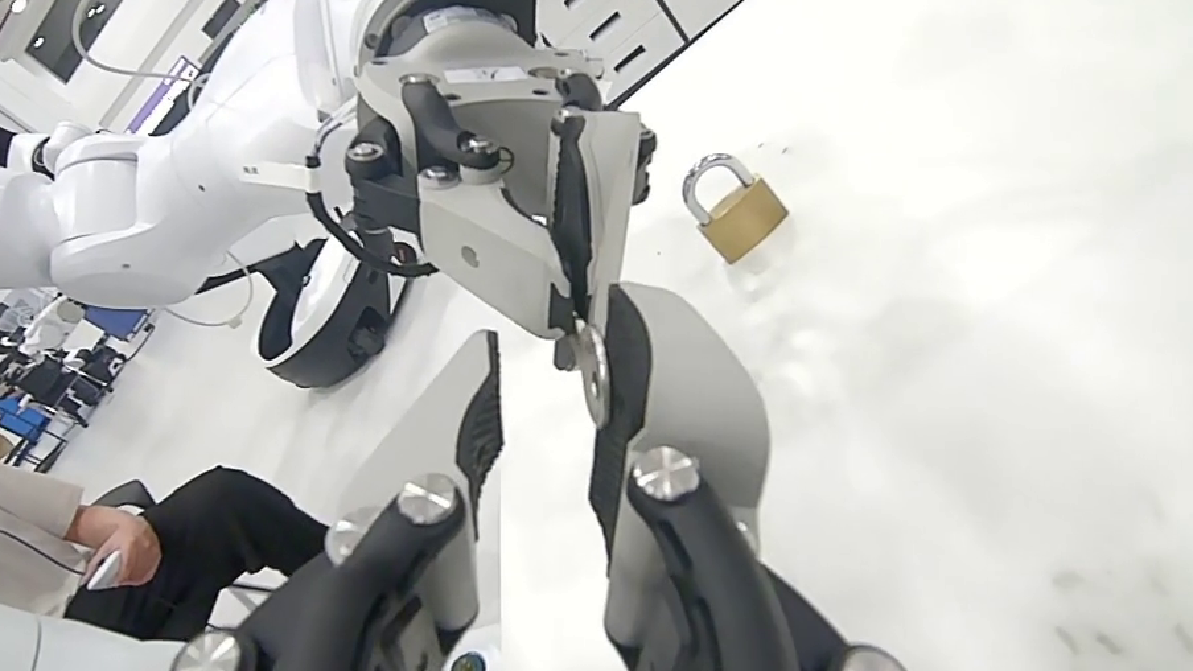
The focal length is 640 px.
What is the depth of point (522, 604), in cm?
32.8
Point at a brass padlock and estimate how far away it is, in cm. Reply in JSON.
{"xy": [749, 211], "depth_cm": 35.3}
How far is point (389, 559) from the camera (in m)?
0.078
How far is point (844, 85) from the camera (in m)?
0.387
